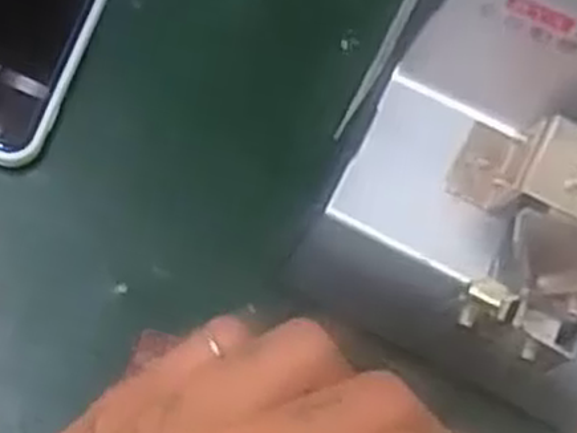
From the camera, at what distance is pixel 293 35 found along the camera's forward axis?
396mm

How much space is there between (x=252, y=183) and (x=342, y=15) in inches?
3.18

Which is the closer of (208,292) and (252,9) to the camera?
(208,292)

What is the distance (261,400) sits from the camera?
0.853ft

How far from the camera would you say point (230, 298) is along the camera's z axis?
14.12 inches

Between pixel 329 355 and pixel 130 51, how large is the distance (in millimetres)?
167

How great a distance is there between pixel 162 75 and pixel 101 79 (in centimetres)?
2.5

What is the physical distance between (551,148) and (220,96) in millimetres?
144

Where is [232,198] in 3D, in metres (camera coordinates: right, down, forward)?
(-0.022, -0.007, 0.372)

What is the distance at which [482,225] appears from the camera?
0.294 meters

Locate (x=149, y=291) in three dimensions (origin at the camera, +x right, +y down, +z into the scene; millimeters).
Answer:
(-51, 28, 352)

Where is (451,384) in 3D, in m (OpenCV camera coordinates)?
(0.052, 0.055, 0.339)

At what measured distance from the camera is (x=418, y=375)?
337 mm

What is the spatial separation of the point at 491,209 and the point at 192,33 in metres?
0.153

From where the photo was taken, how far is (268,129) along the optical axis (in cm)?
38.3

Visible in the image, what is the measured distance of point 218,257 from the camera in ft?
1.192

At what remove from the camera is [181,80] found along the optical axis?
38.4 cm

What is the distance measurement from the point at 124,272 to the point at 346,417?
0.405 ft

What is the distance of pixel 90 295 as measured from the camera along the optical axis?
13.63 inches
